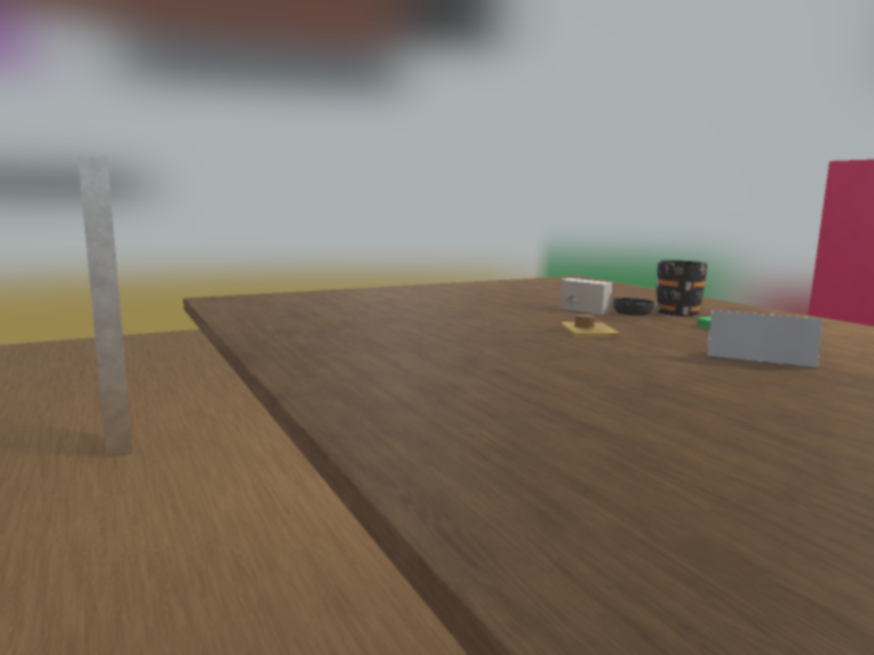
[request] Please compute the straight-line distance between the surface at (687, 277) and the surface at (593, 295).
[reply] 7.5 inches
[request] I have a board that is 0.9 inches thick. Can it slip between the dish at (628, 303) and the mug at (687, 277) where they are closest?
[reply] no
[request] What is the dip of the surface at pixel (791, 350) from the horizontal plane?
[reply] 74°
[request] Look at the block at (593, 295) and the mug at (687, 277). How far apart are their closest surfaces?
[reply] 3.9 inches
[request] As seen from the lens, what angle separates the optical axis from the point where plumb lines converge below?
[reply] 78°
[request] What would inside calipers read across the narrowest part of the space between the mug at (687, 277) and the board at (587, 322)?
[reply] 8.6 inches
